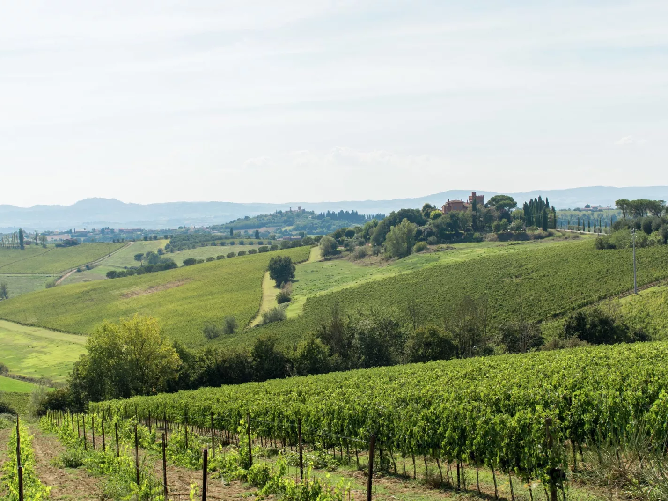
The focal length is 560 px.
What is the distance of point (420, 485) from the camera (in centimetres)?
1405

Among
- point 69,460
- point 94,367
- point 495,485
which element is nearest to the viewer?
point 495,485

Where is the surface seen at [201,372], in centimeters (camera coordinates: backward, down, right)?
(-5244, 1151, -1249)

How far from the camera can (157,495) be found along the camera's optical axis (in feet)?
40.0

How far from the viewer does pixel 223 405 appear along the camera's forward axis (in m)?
25.8

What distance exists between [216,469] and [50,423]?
90.8 feet

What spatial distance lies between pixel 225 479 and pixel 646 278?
5914 centimetres

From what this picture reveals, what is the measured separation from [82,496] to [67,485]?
6.61 feet

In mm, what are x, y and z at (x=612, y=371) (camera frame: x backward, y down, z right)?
(-18809, 4082, 9398)

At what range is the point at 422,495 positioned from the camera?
42.7 feet

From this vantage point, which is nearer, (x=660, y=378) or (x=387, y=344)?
(x=660, y=378)

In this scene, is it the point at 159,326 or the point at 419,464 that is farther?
the point at 159,326

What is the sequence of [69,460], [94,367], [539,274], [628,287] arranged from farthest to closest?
[539,274] > [628,287] > [94,367] > [69,460]

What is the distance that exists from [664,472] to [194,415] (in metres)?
22.4

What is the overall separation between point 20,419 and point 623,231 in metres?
77.5

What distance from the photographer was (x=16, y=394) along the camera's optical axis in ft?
207

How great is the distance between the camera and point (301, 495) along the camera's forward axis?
11855 millimetres

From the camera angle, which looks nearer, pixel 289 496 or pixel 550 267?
pixel 289 496

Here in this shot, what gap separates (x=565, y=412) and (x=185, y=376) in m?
43.6

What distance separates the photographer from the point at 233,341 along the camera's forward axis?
73.6 metres

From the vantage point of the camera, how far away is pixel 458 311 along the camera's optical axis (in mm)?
59749

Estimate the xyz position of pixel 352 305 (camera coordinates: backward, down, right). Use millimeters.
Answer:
(-78761, 7865, 2575)

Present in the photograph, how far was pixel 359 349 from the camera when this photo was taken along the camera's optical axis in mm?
57666
